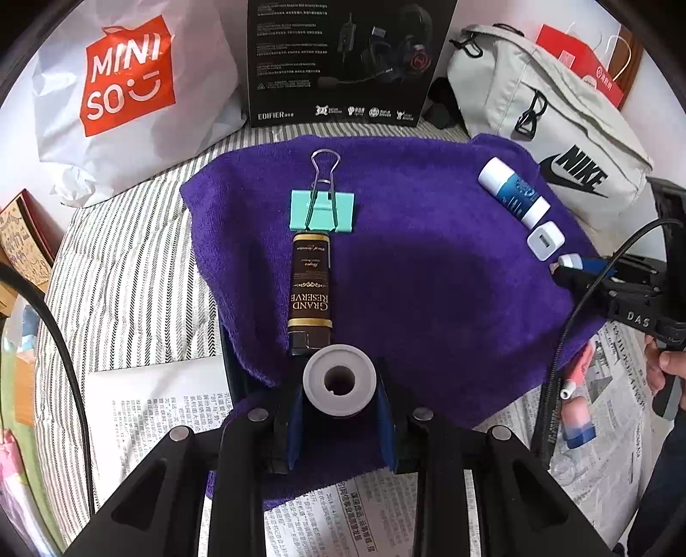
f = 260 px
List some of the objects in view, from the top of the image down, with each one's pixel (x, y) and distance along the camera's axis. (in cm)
- blue white bottle: [520, 198]; 19.2 cm
- teal binder clip: [313, 209]; 16.4 cm
- purple towel: [434, 277]; 16.6 cm

